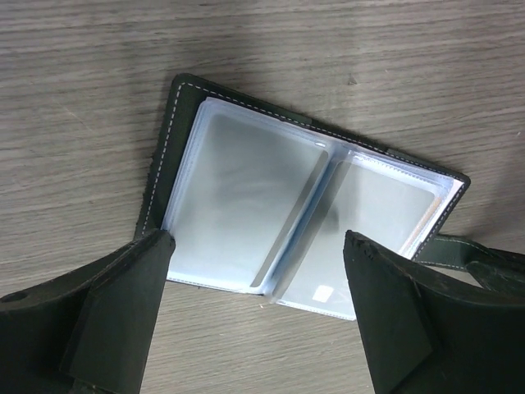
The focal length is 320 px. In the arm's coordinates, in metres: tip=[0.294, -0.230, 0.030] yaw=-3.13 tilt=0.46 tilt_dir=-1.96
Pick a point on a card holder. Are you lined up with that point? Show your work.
Card holder: at (257, 188)
Where the gripper would land: (253, 229)
Offset right in the picture ≈ 0.002 m
Offset up in the picture ≈ 0.022 m
Picture right, in the arm's axes = (cos(yaw), sin(yaw)) = (cos(-3.13), sin(-3.13)) = (-1.000, -0.012)
Picture up, in the arm's axes = (-sin(yaw), cos(yaw)) = (0.012, -1.000)
Move = offset right · picture right + offset up · picture up = 0.002 · (-1.000, -0.012) + 0.022 · (0.012, -1.000) = (-0.002, -0.022) m
Target = tip + move = (0.294, -0.230) + (-0.002, -0.022) = (0.292, -0.252) m
Distance to move = √((-0.002)² + (-0.022)²) = 0.022 m
Lined up (within 0.02 m)? 0.022 ≥ 0.02, so no
